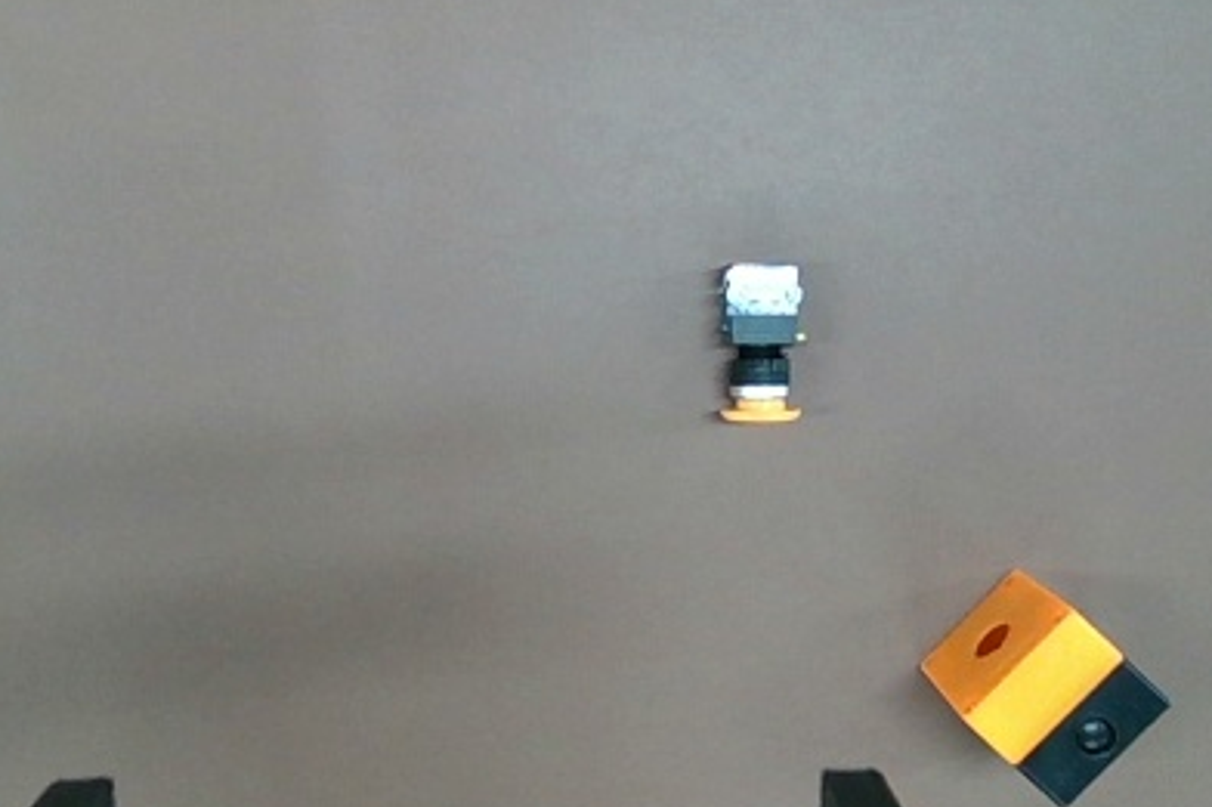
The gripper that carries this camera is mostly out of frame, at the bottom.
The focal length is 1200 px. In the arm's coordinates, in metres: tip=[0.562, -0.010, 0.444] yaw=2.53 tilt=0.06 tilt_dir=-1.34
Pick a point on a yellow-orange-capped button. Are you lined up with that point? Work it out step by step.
Yellow-orange-capped button: at (765, 350)
Going straight down, the gripper lands at: (562, 414)
Error right in the picture ≈ 0.099 m
Error up in the picture ≈ 0.031 m
Picture right, in the arm's axes = (cos(yaw), sin(yaw)) = (cos(2.53), sin(2.53)) = (-0.819, 0.574)
Picture up, in the arm's axes = (-sin(yaw), cos(yaw)) = (-0.574, -0.819)
Move = error right · picture right + error up · picture up = 0.099 · (-0.819, 0.574) + 0.031 · (-0.574, -0.819) = (-0.099, 0.031) m
New position = tip + move = (0.562, -0.010) + (-0.099, 0.031) = (0.463, 0.021) m
Length of the move = √((-0.099)² + 0.031²) = 0.104 m
Lined up (within 0.02 m)? 0.104 ≥ 0.02, so no
